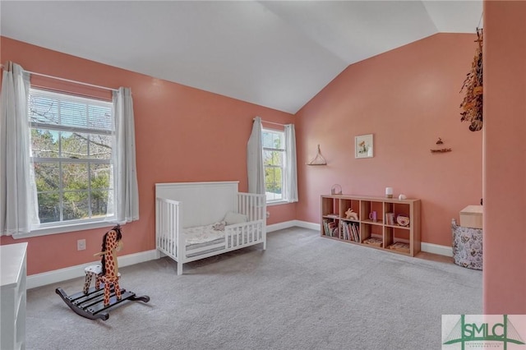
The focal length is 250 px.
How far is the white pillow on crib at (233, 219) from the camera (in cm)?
382.2
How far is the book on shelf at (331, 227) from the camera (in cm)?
434.8
